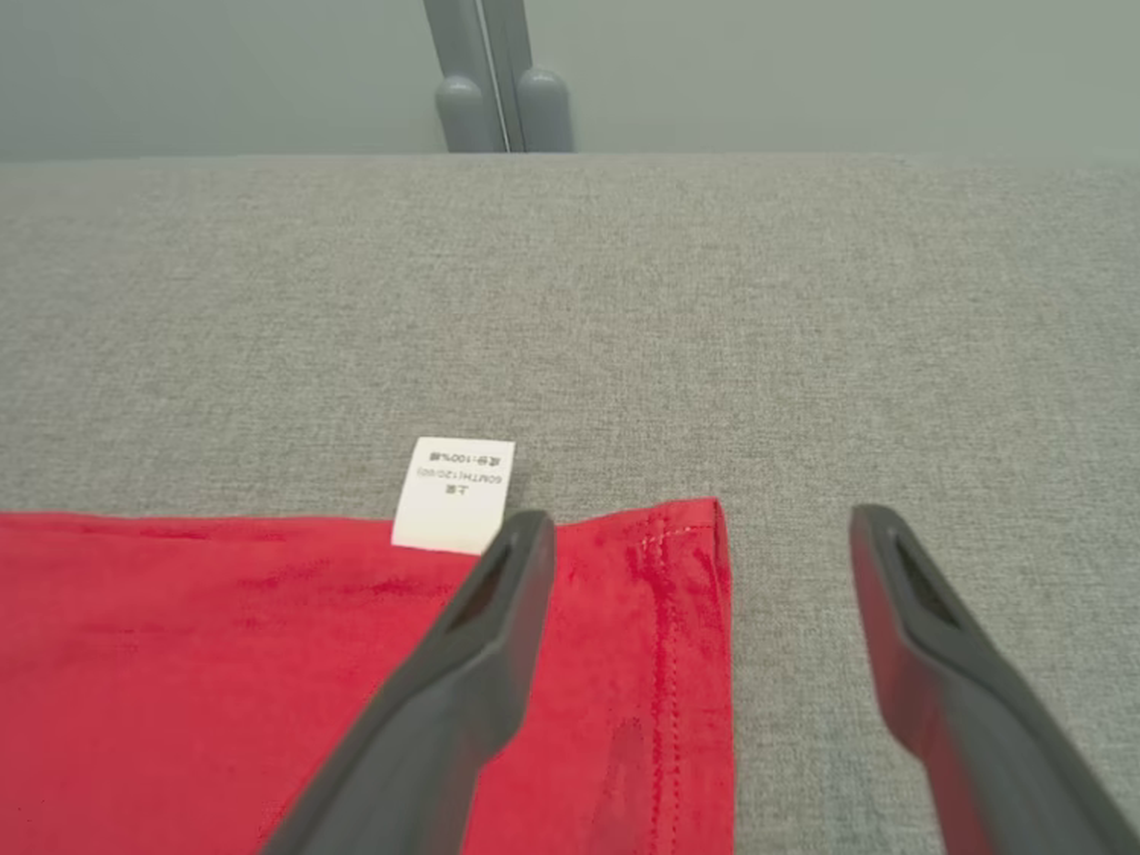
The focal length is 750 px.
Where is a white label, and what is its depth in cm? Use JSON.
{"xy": [449, 519], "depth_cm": 18.9}
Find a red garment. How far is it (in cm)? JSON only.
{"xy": [29, 702], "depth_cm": 16.6}
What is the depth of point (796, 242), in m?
0.274
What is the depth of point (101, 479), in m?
0.205
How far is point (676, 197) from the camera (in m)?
0.289
